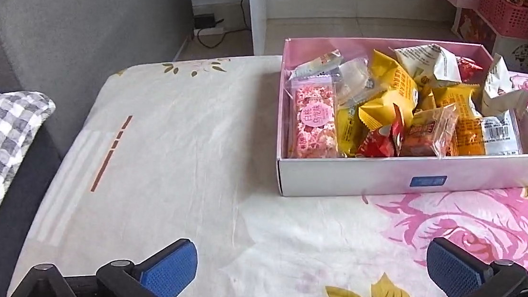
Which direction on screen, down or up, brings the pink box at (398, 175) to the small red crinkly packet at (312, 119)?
up
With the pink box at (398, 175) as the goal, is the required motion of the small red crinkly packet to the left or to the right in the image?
right
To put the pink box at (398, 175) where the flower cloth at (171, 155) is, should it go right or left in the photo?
left
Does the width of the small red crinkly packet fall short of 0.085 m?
yep
